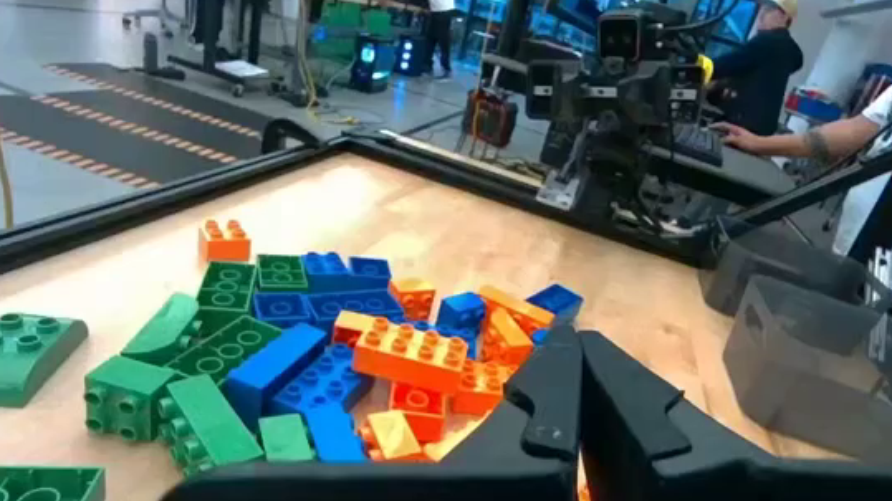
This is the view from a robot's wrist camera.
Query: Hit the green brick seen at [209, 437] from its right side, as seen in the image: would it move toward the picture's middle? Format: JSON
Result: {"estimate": "no"}
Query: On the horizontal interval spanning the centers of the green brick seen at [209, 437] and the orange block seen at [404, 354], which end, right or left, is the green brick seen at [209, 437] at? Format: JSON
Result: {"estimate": "left"}
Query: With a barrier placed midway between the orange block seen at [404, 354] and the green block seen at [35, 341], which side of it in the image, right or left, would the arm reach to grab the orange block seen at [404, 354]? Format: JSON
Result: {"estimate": "right"}
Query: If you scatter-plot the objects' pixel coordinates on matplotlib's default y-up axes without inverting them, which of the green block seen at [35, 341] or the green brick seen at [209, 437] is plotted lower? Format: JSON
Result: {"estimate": "the green block"}
